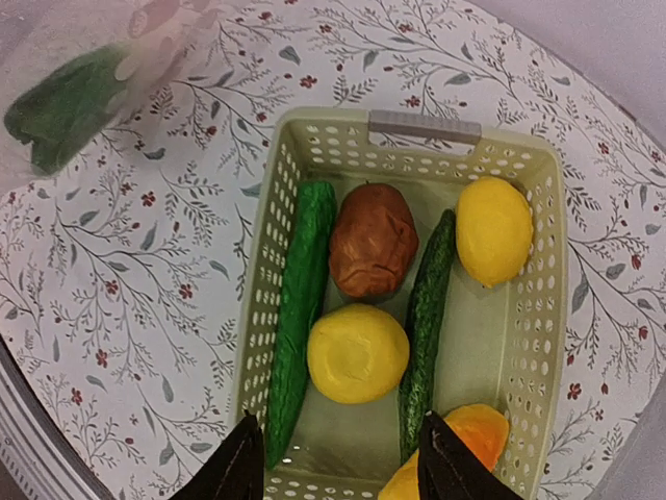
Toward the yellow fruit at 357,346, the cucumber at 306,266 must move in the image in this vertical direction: down.
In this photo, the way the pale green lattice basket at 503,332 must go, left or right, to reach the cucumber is left.
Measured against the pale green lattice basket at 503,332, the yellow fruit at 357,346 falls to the left in the image.
